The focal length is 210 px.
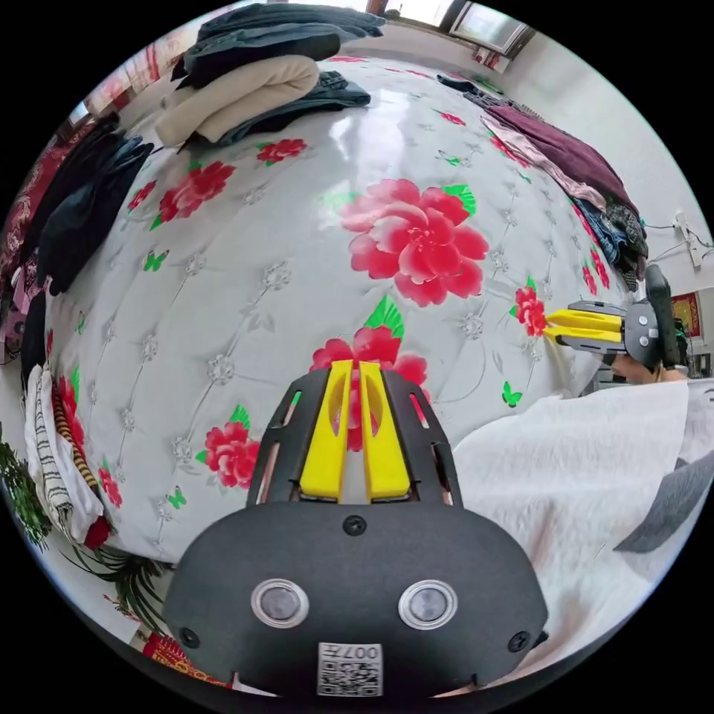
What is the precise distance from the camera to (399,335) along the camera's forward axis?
0.781 ft

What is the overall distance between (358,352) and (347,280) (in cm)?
8.6

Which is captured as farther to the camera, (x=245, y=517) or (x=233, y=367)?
(x=233, y=367)

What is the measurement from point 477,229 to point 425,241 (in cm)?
10.9

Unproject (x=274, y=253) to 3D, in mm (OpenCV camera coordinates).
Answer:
(-106, -136, 228)

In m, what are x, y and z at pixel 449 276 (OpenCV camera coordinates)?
(0.120, -0.114, 0.249)

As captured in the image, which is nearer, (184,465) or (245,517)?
(245,517)

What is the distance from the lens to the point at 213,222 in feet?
0.729

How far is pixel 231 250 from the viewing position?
22.3 cm

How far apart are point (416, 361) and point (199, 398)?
0.884 ft

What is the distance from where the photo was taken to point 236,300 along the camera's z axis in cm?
22.1

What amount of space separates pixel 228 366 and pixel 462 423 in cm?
29.4

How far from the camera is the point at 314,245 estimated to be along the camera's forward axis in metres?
0.233

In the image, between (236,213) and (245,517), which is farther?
(236,213)

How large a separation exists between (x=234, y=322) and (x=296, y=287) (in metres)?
0.085

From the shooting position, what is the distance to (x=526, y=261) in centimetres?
27.0

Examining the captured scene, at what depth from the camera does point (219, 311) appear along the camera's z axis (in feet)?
0.717

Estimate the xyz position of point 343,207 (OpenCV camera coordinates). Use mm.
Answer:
(-21, -211, 240)

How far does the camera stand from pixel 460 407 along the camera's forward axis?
0.785 ft

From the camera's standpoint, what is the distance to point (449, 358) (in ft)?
0.797

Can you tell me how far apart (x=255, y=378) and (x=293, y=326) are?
0.074m
